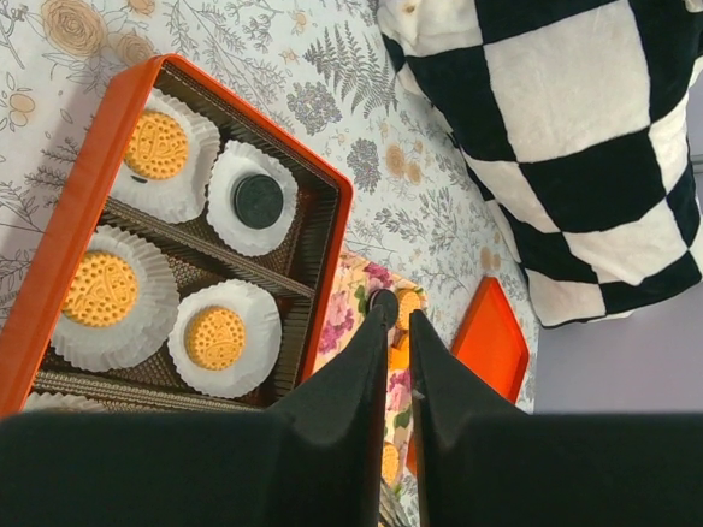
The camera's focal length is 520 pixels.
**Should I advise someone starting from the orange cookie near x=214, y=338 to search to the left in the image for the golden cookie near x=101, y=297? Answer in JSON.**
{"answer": "yes"}

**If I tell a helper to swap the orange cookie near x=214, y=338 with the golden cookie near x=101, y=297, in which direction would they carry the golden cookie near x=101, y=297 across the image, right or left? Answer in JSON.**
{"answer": "right"}

